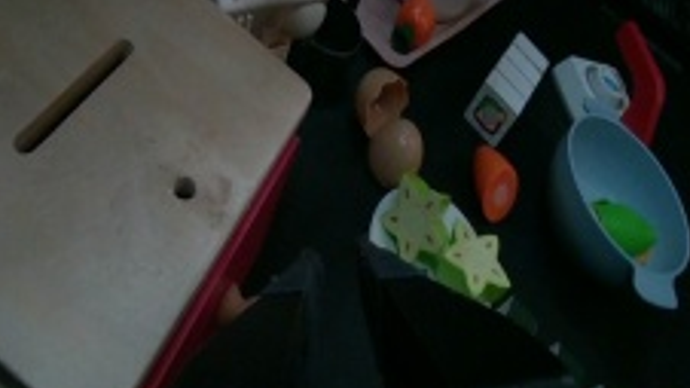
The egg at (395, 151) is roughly 5 centimeters across.
